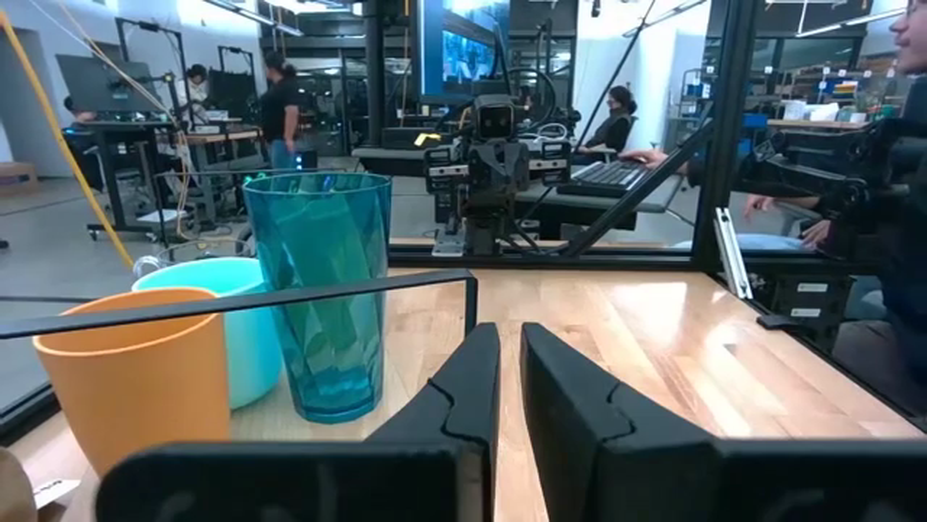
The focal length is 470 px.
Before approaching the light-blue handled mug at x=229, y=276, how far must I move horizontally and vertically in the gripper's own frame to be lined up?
Left 19.2 cm, down 7.4 cm.
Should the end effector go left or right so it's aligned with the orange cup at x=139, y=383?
Left.
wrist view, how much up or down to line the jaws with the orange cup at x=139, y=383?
Down 6.8 cm.
